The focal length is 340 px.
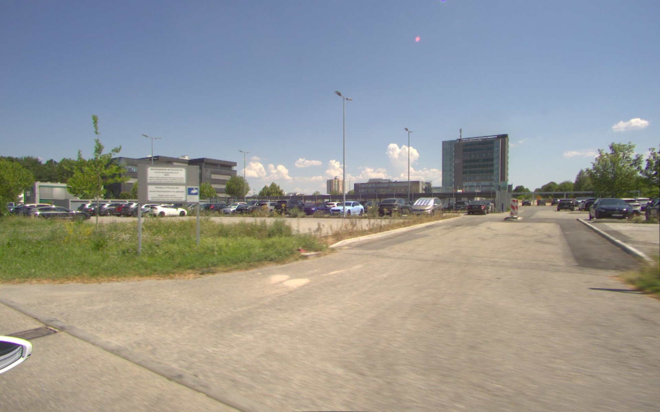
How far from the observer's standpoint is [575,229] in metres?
16.1

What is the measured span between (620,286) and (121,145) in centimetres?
1535

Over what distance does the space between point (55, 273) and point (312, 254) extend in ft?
19.4

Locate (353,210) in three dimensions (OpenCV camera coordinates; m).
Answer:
(2.21, -0.16, 31.69)

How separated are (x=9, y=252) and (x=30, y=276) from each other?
4.06 metres

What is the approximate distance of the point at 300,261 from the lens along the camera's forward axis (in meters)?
8.54

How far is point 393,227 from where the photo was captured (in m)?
16.4

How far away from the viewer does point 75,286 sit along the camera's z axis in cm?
674

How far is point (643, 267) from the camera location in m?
6.20

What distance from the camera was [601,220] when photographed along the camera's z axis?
20070 mm

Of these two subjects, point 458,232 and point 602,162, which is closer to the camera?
point 458,232

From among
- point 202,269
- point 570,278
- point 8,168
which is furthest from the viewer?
point 8,168

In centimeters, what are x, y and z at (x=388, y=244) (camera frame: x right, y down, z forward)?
(198, 104, 1145)

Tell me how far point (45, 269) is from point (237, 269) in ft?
14.5

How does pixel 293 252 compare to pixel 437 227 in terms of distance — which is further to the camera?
pixel 437 227

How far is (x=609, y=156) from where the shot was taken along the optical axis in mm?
46417

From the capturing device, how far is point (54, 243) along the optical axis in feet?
38.1

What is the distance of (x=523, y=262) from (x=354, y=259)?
403cm

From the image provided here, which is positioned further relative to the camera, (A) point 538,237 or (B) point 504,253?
(A) point 538,237

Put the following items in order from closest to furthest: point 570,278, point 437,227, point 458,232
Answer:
point 570,278 → point 458,232 → point 437,227

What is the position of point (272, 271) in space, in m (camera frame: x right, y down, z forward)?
(-1.30, 1.26, 7.54)

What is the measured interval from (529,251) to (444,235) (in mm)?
4809

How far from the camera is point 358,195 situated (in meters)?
47.6
